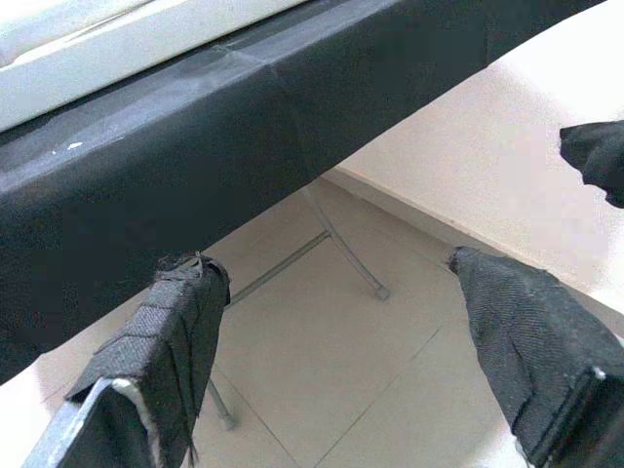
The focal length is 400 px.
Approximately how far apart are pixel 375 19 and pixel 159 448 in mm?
336

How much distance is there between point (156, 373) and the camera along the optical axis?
0.064m

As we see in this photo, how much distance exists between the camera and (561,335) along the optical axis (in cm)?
6.5

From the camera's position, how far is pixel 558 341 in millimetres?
65

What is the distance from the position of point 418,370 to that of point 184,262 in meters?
0.853

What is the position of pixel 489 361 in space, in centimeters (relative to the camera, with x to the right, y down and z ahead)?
(3.7, 2.7, 8.3)

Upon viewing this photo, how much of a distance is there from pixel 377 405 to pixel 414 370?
0.363 ft

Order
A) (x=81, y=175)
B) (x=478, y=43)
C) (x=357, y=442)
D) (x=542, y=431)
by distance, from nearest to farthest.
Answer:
(x=542, y=431) < (x=81, y=175) < (x=478, y=43) < (x=357, y=442)

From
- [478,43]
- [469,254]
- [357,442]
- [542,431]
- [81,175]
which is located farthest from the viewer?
[357,442]

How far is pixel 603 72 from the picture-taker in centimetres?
56.4

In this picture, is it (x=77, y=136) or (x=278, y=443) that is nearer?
(x=77, y=136)

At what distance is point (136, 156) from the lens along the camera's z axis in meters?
0.248

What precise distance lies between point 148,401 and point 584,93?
728mm

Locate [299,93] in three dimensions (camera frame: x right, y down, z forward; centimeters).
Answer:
(-1.1, -10.7, 29.9)

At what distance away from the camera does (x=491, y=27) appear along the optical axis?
39.6cm

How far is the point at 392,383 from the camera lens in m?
0.847

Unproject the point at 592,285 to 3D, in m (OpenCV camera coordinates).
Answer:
(0.556, 0.103, 0.785)

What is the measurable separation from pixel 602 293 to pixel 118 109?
0.897 metres

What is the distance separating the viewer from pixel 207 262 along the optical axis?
95 millimetres

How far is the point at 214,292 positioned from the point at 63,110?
282 mm

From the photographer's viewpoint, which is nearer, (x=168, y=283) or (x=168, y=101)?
(x=168, y=283)

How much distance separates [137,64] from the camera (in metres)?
0.311

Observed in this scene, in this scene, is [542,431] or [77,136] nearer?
[542,431]
